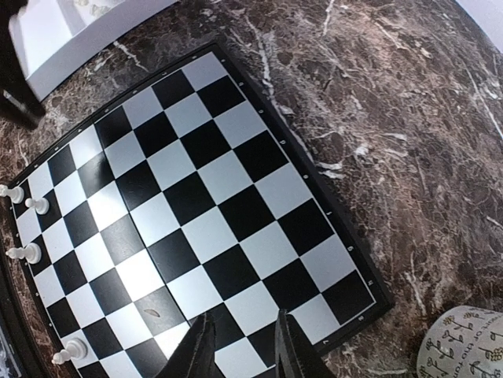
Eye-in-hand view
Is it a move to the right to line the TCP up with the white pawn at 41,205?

No.

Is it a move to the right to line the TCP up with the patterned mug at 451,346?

Yes.

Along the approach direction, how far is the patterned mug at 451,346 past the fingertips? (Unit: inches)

Roughly 0.5 in ahead of the tips.

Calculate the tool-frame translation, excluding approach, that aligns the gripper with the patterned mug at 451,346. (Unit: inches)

Move 6.1 in right and 3.1 in down.

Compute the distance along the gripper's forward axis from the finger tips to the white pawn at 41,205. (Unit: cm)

Approximately 11.0 cm.

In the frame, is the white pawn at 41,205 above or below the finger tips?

The white pawn at 41,205 appears above the finger tips in the frame.

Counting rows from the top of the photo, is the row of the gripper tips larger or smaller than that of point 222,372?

The row number is smaller for the gripper tips.

